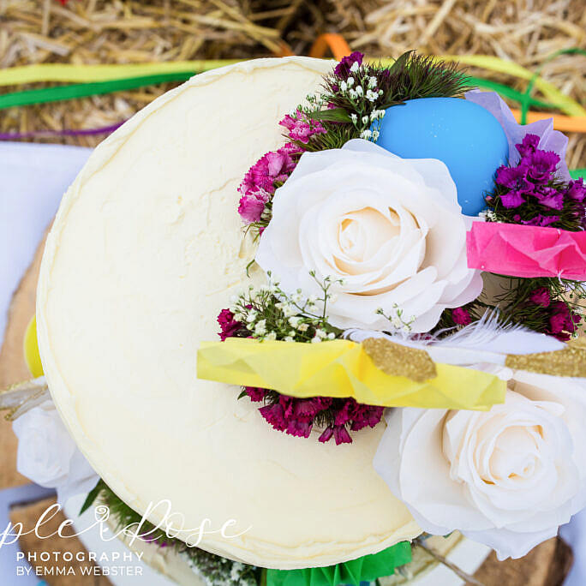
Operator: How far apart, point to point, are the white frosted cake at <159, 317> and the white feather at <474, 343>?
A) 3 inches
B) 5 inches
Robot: B)
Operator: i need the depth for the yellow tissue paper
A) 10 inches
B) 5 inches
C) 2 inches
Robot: A)
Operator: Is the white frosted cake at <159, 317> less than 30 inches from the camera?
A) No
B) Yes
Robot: B)
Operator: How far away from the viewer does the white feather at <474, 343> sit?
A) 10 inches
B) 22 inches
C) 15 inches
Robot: A)
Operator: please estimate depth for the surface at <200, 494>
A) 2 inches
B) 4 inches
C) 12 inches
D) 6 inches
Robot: C)
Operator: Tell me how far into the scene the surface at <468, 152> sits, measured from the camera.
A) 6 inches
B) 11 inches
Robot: B)
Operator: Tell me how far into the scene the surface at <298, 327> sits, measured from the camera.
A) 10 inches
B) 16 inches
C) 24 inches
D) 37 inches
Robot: A)
